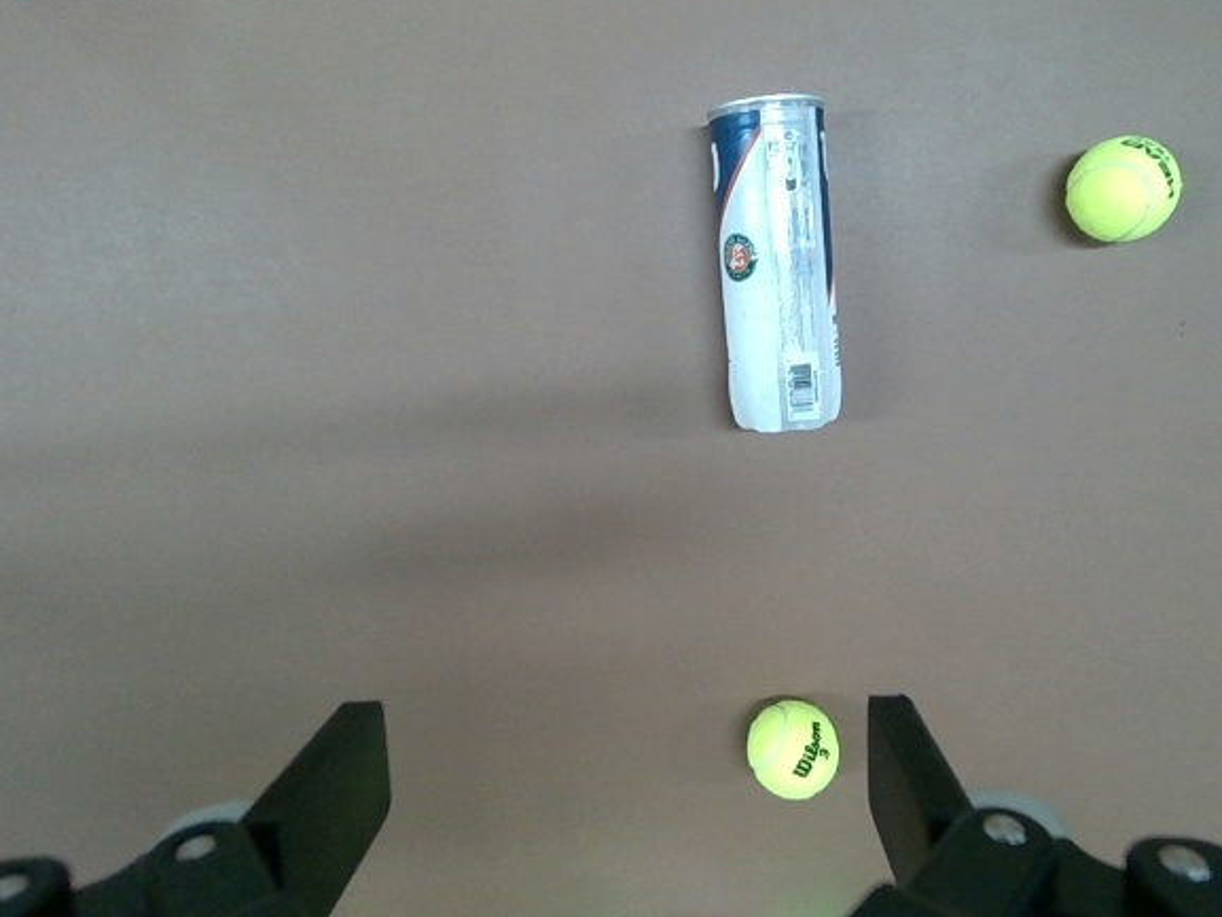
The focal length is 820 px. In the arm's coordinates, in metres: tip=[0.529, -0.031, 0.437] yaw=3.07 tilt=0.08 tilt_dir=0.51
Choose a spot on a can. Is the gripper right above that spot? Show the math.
Can: pixel (774, 244)
Where the gripper would land: (701, 397)
Error right in the picture ~ 0.047 m
Error up in the picture ~ 0.107 m
Picture right, in the arm's axes = (cos(yaw), sin(yaw)) = (cos(3.07), sin(3.07)) = (-0.997, 0.072)
Picture up, in the arm's axes = (-sin(yaw), cos(yaw)) = (-0.072, -0.997)
Move = error right * picture right + error up * picture up = 0.047 * (-0.997, 0.072) + 0.107 * (-0.072, -0.997) = (-0.055, -0.103) m
New position = tip + move = (0.529, -0.031) + (-0.055, -0.103) = (0.474, -0.134) m
Length of the move = sqrt((-0.055)**2 + (-0.103)**2) = 0.117 m
Lined up (within 0.02 m)? 0.117 >= 0.02, so no
